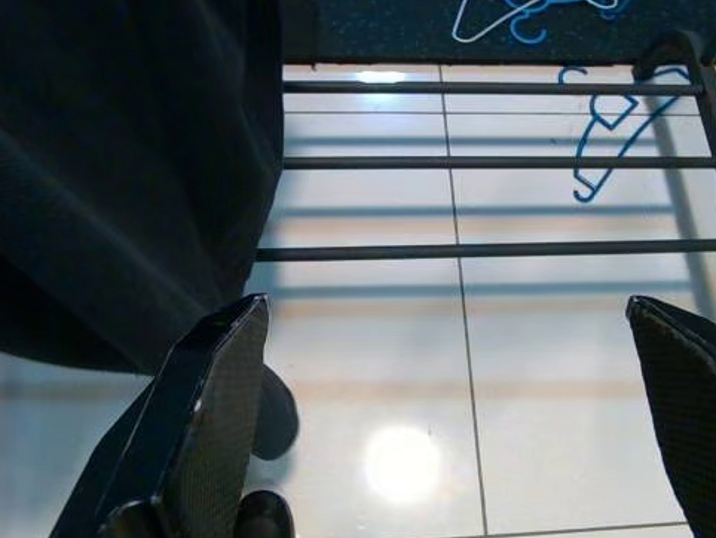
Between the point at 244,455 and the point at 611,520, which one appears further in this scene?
the point at 611,520

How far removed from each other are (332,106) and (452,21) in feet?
0.829

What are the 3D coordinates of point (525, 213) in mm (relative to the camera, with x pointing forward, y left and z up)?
(824, -234, 78)

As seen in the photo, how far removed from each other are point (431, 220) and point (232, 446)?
2.433 ft

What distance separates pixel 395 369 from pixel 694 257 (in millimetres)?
443

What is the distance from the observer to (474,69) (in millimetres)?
923

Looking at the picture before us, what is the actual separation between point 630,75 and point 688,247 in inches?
15.25

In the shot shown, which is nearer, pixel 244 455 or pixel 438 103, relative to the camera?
pixel 244 455

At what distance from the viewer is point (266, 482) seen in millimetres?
694

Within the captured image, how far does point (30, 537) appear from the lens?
0.679 meters

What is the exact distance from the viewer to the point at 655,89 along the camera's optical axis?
0.741 meters

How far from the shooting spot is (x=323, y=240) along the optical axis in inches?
31.78

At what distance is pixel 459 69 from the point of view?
92.4 centimetres

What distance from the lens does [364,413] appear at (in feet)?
2.368

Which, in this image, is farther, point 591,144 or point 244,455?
point 591,144

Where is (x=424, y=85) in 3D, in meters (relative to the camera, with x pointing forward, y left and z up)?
(0.751, -0.085, 0.233)

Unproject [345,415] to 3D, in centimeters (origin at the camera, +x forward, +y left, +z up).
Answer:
(72.1, 1.3, -17.1)

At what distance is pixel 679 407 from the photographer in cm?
9.2

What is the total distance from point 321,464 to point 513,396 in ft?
0.789

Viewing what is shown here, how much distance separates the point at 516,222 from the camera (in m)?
0.818

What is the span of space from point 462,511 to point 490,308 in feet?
0.802
